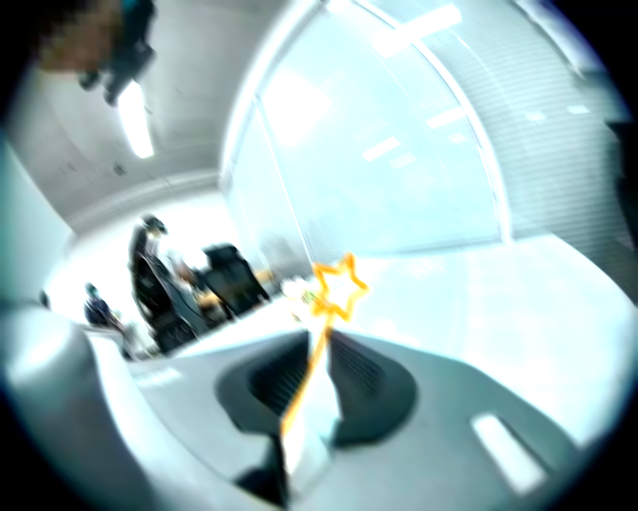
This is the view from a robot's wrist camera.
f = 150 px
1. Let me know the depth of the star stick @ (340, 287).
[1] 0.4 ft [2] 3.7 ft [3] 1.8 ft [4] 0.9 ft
3
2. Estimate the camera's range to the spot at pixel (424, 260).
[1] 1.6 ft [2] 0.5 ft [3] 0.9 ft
1
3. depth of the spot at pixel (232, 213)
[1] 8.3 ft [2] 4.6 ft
1
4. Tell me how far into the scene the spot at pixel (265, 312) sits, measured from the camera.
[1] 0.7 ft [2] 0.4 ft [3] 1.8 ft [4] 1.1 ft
3
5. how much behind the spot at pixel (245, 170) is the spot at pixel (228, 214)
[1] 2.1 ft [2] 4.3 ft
2
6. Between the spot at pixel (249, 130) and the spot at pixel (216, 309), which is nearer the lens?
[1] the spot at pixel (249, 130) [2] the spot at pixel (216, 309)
1
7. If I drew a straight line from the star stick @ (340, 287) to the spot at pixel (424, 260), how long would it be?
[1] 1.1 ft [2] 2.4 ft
1
